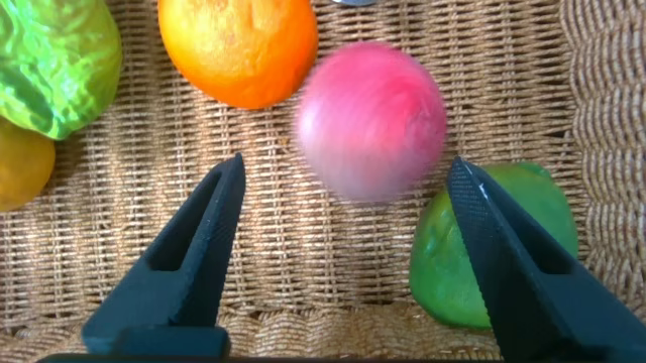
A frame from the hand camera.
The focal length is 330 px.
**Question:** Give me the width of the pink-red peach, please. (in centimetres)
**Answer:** 6.8 centimeters

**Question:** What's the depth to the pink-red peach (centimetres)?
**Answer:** 13.5 centimeters

